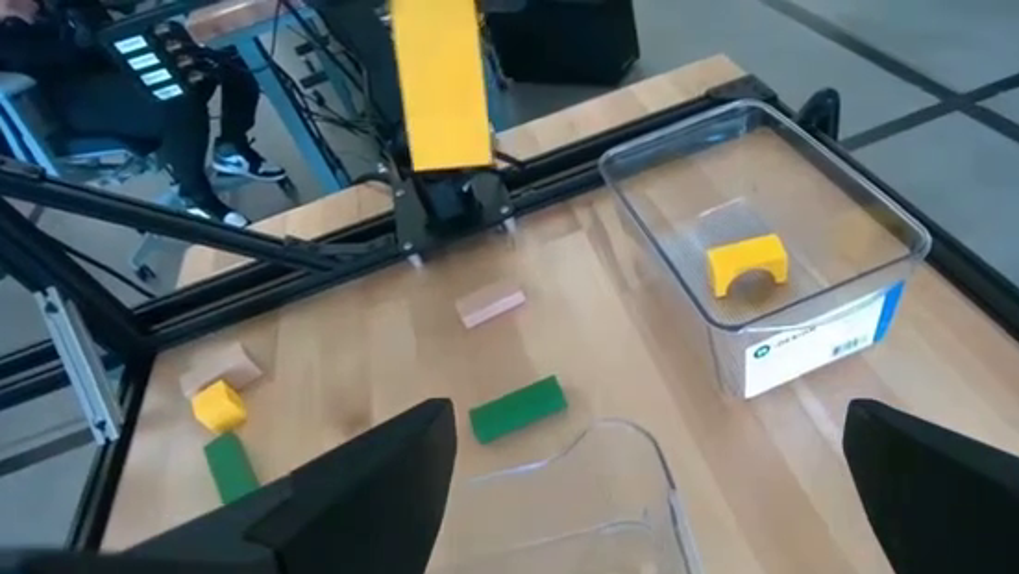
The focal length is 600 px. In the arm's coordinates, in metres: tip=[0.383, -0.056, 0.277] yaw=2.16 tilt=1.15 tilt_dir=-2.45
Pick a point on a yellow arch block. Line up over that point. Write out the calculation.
Yellow arch block: at (751, 265)
Where the gripper would land: below the picture
Offset right in the picture ≈ 0.069 m
Offset up in the picture ≈ 0.319 m
Picture right, in the arm's axes = (cos(yaw), sin(yaw)) = (cos(2.16), sin(2.16)) = (-0.556, 0.831)
Picture up, in the arm's axes = (-sin(yaw), cos(yaw)) = (-0.831, -0.556)
Move = offset right * picture right + offset up * picture up = 0.069 * (-0.556, 0.831) + 0.319 * (-0.831, -0.556) = (-0.303, -0.120) m
Goal = tip + move = (0.383, -0.056) + (-0.303, -0.120) = (0.080, -0.176) m
Distance to move = sqrt((-0.303)^2 + (-0.120)^2) = 0.326 m
Lined up before the move (within 0.02 m)? 0.326 >= 0.02, so no
